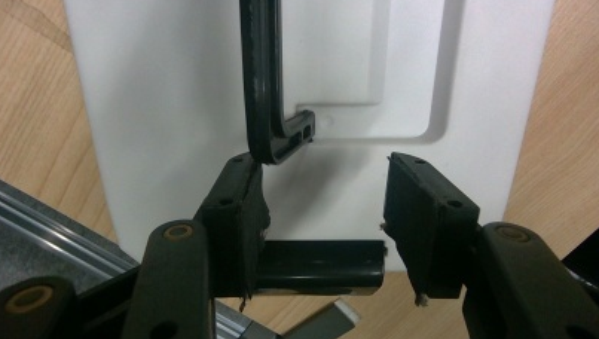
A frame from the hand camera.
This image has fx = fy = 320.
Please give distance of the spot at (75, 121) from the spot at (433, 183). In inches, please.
about 6.2 in
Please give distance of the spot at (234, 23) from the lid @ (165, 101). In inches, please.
about 1.6 in
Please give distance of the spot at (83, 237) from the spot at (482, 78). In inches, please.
about 37.0 in
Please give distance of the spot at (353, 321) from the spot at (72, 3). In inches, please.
about 7.8 in
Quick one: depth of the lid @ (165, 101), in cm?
about 12.8 cm
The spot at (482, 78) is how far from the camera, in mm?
about 121 mm
